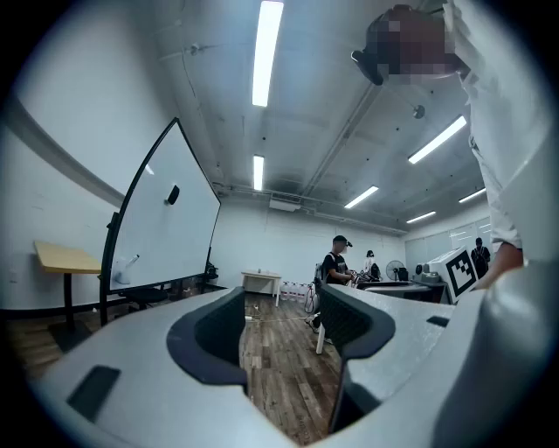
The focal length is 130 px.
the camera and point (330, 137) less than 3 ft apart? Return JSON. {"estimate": false}
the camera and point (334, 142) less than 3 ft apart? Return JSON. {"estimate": false}
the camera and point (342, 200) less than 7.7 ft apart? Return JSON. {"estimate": false}
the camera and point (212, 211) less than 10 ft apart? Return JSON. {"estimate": true}
